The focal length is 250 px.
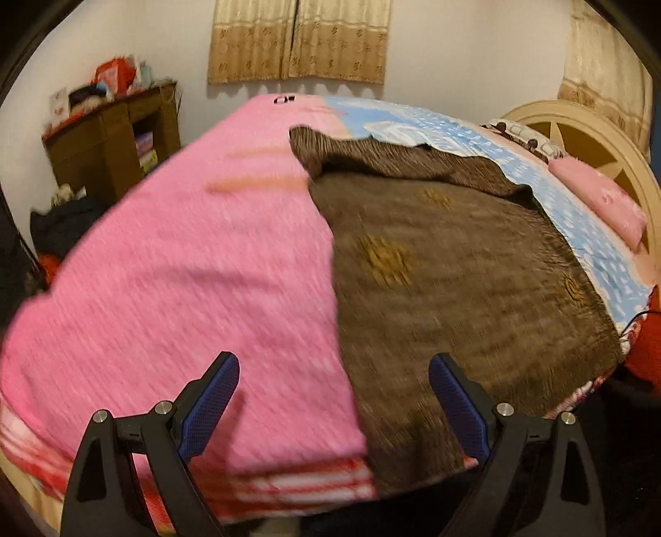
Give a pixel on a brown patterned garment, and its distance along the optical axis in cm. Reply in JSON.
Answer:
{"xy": [446, 264], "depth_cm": 21.0}

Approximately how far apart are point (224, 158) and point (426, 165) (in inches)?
12.75

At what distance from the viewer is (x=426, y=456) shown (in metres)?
0.11

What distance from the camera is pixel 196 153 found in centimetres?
34.8

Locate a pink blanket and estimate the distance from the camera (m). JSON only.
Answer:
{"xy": [174, 264], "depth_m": 0.169}

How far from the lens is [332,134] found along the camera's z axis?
17.59 inches

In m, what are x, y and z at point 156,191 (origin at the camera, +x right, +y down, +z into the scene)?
(-0.224, -0.118, 0.250)

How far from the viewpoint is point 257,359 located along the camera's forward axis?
0.14 metres

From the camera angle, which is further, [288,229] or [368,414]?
[288,229]

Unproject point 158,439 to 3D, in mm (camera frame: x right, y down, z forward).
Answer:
(-50, 44, 49)

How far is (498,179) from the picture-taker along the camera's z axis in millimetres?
387

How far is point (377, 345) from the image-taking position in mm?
156

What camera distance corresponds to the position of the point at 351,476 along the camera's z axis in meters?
0.11

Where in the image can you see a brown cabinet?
[112, 145]

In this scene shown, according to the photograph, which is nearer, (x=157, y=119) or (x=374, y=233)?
(x=374, y=233)

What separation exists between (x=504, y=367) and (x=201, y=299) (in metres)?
0.22

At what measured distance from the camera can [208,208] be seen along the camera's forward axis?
223 mm

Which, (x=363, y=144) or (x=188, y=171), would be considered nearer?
(x=188, y=171)

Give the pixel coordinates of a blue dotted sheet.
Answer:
(578, 231)

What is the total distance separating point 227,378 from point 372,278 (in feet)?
0.42

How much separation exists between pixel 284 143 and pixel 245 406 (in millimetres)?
401
